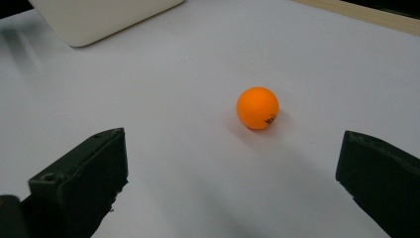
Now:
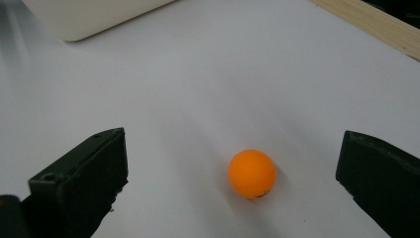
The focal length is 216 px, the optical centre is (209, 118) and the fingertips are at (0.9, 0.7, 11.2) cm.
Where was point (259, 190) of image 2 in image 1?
[265, 113]
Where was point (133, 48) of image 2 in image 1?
[135, 45]
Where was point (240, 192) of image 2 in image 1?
[247, 123]
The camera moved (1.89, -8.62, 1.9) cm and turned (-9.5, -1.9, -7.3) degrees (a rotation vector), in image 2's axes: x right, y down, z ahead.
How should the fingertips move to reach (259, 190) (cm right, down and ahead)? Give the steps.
Same point in image 1: (265, 113)
Lens distortion: small
Without the rotation = (265, 113) rotated by (9.5, 1.9, 7.3) degrees = (276, 84)
Disparity in y = 84 - 190 = -106 px
Pixels from centre = 84 - 118 = -34 px
Depth = (focal length * move down - pixels from centre * move ahead) / disparity = (216 * (-8.62) - (-34) * 1.9) / (-106) = (-1861.92 - (-64.6)) / (-106) = -1797.32 / (-106) = 17.0 cm
Right of the camera = (x - centre x) * depth / focal length = (259 - 209) * 17.0 / 216 = 3.9 cm
Down from the camera = (y - centre y) * depth / focal length = (190 - 118) * 17.0 / 216 = 5.7 cm
From the fingertips = (right, down, depth) - fingertips = (3.9, 5.7, 17.0) - (0.9, 0.7, 11.2) = (3.0, 5.0, 5.8) cm
Is that point where the fingertips would close? no
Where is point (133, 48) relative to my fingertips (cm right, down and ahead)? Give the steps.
Same point in image 1: (135, 45)
Lens distortion: small
Without the rotation = (135, 45) rotated by (9.5, 1.9, 7.3) degrees = (150, -6)
Disparity in y = -6 - 48 = -54 px
Pixels from centre = -6 - 118 = -124 px
Depth = (focal length * move down - pixels from centre * move ahead) / disparity = (216 * (-8.62) - (-124) * 1.9) / (-54) = (-1861.92 - (-235.6)) / (-54) = -1626.32 / (-54) = 30.1 cm
Right of the camera ≈ -10.7 cm
Down from the camera ≈ -9.9 cm
From the fingertips = (right, down, depth) - fingertips = (-10.7, -9.9, 30.1) - (0.9, 0.7, 11.2) = (-11.6, -10.6, 18.9) cm
Is that point where the fingertips would close? no
